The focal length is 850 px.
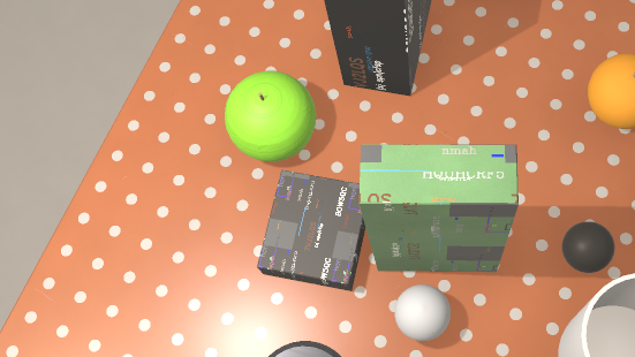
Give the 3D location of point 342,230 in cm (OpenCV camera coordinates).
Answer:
(2.0, 4.1, 66.4)

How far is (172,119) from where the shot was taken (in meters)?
0.745

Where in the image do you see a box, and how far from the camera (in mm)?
(314,230), 667 mm

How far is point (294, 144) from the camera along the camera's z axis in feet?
2.218

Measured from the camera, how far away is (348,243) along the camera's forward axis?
2.164 ft

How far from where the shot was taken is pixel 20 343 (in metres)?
0.697

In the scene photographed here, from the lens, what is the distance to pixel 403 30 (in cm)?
61.5

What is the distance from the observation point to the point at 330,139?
28.33 inches

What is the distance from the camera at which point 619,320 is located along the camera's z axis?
63.6cm

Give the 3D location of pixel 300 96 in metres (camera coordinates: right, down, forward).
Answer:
(-0.013, -0.065, 0.673)

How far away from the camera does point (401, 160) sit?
51.0 centimetres
